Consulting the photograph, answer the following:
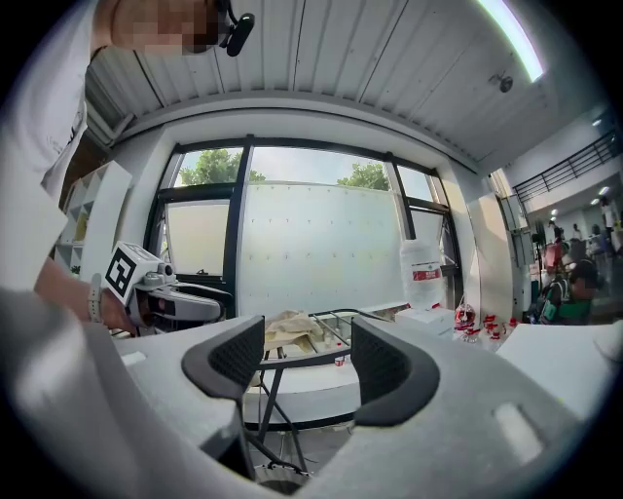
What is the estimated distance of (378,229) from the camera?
4.507 ft

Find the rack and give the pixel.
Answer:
(331, 336)

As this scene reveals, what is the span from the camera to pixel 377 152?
155.9 centimetres

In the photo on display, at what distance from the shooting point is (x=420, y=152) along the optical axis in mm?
1442

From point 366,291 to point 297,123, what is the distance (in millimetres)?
1748

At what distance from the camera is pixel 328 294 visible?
1.19 metres

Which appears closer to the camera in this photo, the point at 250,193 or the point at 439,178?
the point at 250,193

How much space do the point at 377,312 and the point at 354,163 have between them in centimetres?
160.3

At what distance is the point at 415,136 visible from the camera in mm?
1312

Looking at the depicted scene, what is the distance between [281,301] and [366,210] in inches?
45.78

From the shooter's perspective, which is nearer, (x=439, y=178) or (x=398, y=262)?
(x=398, y=262)

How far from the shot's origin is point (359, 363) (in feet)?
0.25

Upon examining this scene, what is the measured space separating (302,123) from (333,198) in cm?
83.0

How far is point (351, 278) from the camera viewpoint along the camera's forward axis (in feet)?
4.09

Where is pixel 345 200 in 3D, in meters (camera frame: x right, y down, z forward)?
(0.347, -0.455, 1.375)

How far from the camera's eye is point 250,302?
1089 mm

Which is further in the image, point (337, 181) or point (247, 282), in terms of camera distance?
point (337, 181)

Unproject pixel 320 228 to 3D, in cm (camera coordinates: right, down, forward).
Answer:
(9.9, -16.3, 128.4)
